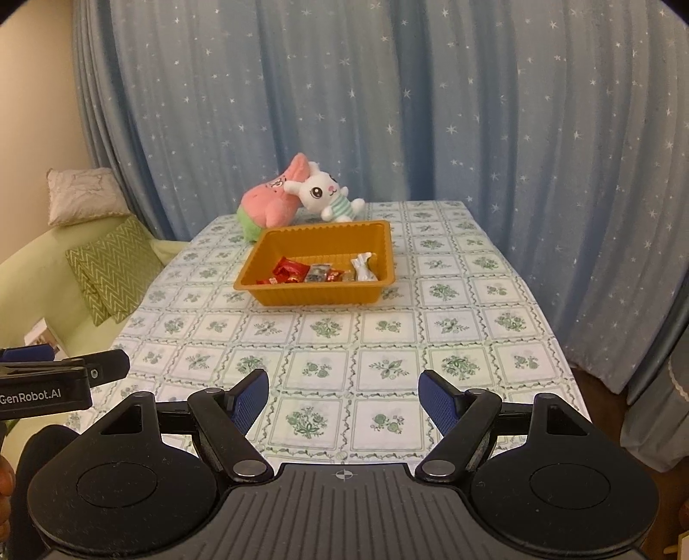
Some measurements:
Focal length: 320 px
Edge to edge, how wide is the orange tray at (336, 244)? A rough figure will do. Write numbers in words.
Twenty-seven centimetres
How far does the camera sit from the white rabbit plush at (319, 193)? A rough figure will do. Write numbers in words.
Seventy-five centimetres
